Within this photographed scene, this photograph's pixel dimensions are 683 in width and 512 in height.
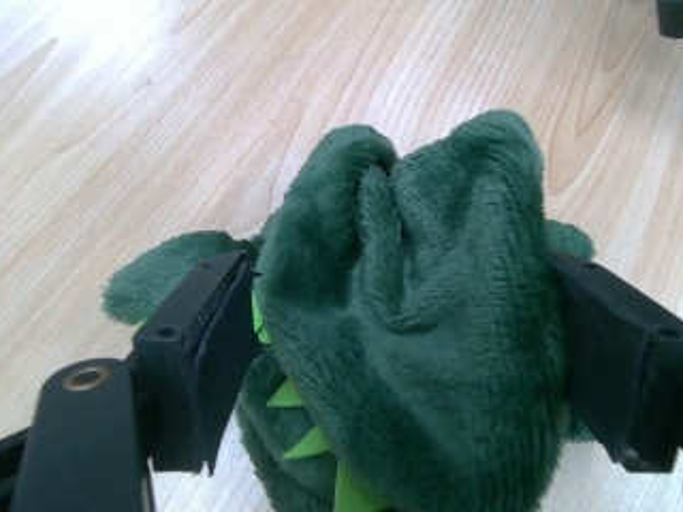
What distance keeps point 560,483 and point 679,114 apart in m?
0.20

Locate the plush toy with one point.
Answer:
(415,321)

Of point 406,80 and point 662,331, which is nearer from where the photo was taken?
point 662,331

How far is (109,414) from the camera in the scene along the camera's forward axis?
58 mm

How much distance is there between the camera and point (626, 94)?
24.9 centimetres

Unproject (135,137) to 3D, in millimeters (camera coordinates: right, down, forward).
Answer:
(-103, -59, 232)

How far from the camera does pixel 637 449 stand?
7.1 cm

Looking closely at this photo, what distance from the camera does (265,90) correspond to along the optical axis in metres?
0.24

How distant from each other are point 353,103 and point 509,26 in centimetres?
10.6

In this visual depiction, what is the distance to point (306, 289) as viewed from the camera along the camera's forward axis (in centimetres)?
10.6

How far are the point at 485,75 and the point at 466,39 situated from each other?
27mm

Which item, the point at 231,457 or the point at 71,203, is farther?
the point at 71,203

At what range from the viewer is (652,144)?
23.8 centimetres

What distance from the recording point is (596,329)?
0.08m

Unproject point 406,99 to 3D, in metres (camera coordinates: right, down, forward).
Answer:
(0.034, -0.083, 0.244)

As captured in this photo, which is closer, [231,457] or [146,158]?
[231,457]

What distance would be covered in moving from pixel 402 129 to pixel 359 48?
2.25 inches

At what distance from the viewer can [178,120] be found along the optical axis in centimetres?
23.6
